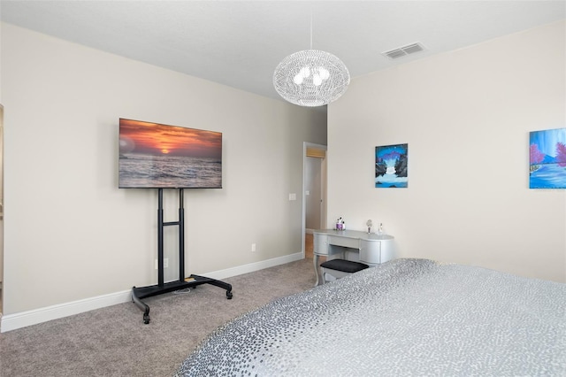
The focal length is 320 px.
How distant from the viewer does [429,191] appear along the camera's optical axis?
11.8ft

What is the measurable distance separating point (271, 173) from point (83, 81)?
9.12 feet

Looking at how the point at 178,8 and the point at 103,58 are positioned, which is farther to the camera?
the point at 103,58

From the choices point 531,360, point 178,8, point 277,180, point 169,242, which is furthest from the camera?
point 277,180

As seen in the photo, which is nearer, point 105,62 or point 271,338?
point 271,338

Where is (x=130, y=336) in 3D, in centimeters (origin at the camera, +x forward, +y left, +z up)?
(273, 130, -127)

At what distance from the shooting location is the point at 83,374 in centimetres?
217

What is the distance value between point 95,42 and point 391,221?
12.4ft

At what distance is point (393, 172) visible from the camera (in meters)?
3.87

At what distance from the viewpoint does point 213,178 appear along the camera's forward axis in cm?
396

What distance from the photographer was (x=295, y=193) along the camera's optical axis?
5.62m

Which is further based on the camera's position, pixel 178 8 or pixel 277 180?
pixel 277 180

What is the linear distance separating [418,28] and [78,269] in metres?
4.08

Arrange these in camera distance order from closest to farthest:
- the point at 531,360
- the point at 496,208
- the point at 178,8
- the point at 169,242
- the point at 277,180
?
the point at 531,360 → the point at 178,8 → the point at 496,208 → the point at 169,242 → the point at 277,180

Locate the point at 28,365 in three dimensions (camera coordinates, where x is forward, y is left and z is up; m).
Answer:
(2.27, 1.81, -1.26)

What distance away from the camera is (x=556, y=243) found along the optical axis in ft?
9.23

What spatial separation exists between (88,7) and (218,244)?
119 inches

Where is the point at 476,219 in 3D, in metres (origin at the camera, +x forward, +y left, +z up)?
(3.27, -1.98, -0.31)

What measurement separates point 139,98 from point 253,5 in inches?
75.1

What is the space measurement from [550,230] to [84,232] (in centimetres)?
447

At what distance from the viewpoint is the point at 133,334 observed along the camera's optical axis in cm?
278

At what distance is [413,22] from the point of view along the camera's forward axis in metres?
2.82

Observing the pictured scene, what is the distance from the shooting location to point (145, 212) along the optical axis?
378 cm
